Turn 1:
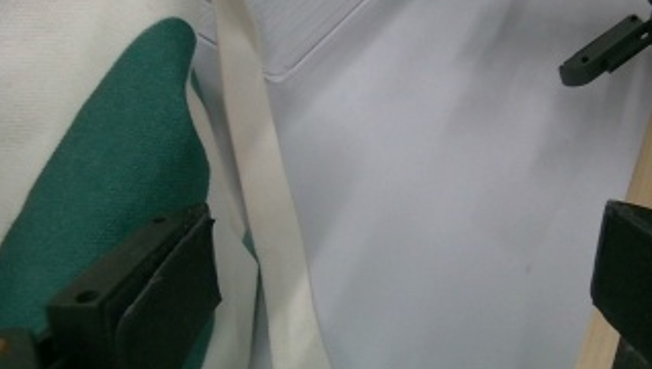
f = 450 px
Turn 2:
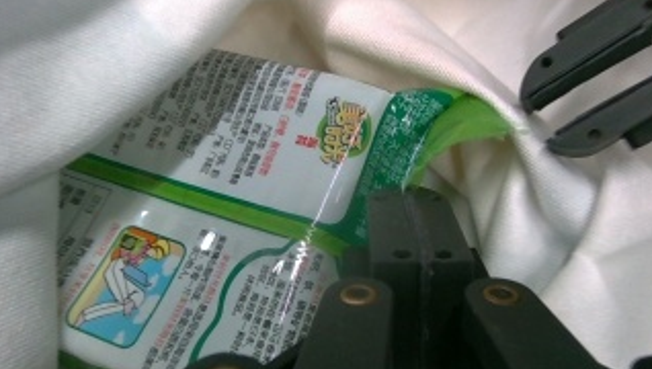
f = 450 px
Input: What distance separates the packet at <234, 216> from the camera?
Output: 12.8 centimetres
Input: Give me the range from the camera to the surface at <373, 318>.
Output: 6.4 centimetres
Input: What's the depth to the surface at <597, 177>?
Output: 11.7 centimetres
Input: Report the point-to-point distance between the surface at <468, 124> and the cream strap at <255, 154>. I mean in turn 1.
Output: 12.9 centimetres
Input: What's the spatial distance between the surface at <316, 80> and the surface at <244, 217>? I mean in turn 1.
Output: 10.2 centimetres
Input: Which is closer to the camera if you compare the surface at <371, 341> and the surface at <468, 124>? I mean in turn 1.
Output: the surface at <371, 341>
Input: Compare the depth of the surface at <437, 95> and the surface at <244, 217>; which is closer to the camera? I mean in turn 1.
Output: the surface at <244, 217>
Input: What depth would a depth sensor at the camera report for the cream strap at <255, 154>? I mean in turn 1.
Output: 23.4 centimetres
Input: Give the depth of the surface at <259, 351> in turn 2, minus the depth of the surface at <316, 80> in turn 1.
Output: -15.6 centimetres
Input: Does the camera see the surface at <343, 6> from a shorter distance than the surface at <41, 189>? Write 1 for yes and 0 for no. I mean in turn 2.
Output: 0
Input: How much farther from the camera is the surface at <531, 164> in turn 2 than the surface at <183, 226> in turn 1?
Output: 3.3 centimetres
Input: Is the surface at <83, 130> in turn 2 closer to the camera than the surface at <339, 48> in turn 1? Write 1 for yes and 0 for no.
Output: 1
